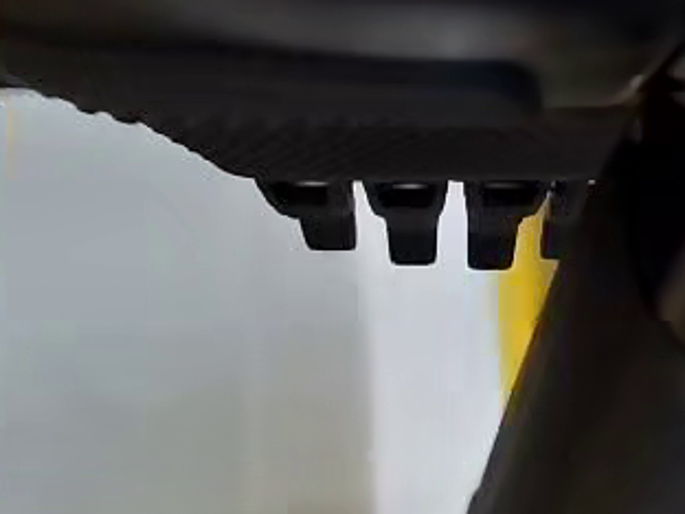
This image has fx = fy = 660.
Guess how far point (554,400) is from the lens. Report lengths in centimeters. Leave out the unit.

6

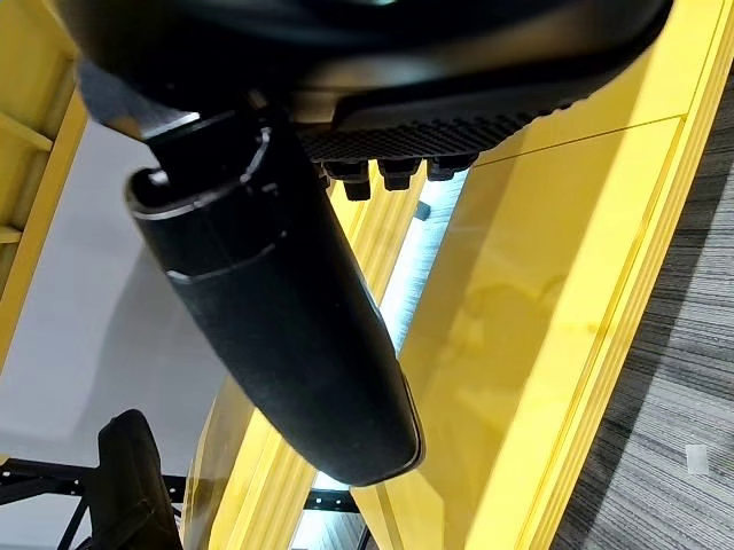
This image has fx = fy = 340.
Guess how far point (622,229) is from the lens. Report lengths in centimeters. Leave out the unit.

44

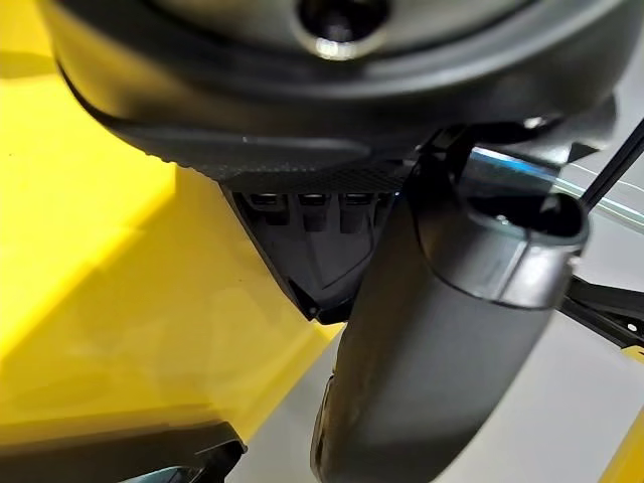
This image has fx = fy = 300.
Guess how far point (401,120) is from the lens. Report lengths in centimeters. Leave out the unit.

5

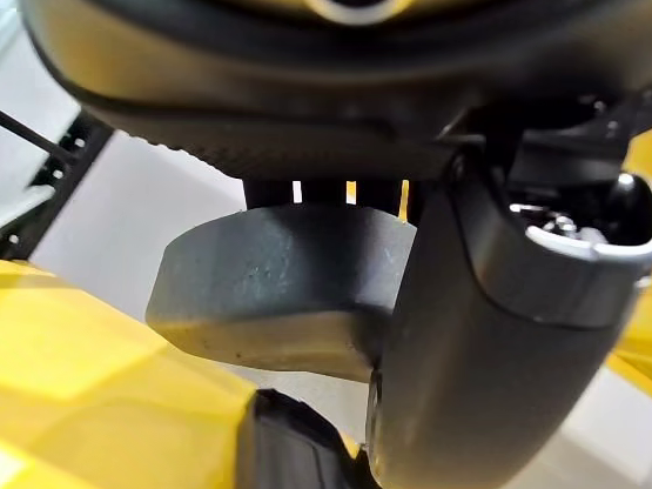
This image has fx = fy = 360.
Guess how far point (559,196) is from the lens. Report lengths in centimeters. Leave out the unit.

6

